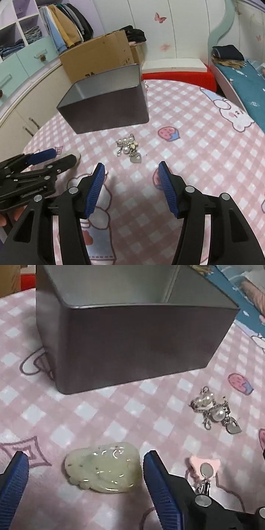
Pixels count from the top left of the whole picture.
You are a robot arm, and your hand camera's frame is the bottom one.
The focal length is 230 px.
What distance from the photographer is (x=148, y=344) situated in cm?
14.9

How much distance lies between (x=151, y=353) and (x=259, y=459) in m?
0.125

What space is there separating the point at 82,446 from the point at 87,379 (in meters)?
0.045

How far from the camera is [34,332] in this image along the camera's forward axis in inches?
7.22

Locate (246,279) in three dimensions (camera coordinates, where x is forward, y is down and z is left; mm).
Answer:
(1287, -777, -811)

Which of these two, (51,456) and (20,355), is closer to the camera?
(51,456)

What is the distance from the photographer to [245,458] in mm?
164

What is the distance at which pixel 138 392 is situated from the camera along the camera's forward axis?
17.3 cm

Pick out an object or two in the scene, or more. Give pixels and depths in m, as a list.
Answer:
- pink clip [204,468]: 0.141 m
- grey metal tin [136,341]: 0.141 m
- pale green jade pendant [104,471]: 0.128 m

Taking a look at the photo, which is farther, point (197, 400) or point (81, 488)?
point (197, 400)

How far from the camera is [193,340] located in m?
0.168

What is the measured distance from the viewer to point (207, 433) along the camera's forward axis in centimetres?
16.8

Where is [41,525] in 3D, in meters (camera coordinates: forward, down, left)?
(0.100, 0.068, 0.044)

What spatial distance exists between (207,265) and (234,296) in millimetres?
251

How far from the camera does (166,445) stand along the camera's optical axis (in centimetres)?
15.2

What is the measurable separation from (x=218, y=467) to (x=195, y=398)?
6.2 cm

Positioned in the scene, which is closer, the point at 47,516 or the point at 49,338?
the point at 47,516

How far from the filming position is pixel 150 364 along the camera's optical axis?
0.554 ft
